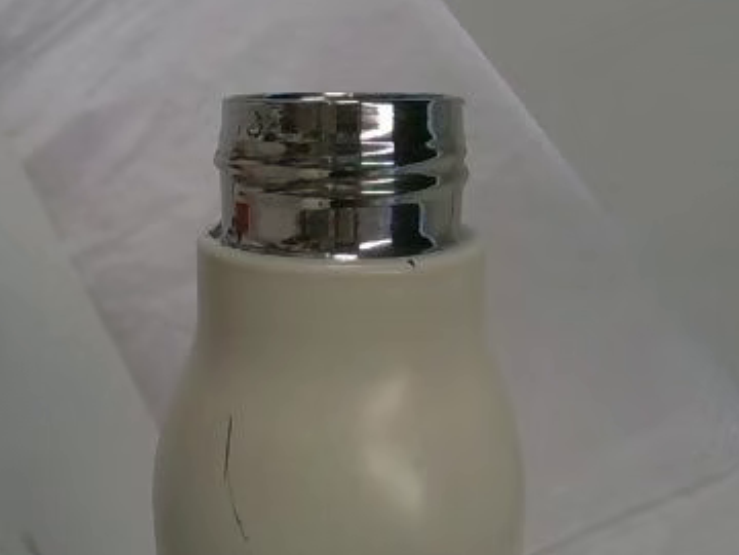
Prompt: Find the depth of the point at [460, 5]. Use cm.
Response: It's roughly 83.2 cm from the lens.

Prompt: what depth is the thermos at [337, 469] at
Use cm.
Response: It's 12.2 cm away.

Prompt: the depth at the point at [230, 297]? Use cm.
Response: Roughly 12.7 cm from the viewpoint.

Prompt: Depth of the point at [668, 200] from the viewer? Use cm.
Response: 75.0 cm, roughly.

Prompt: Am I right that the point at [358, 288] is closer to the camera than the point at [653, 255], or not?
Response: Yes

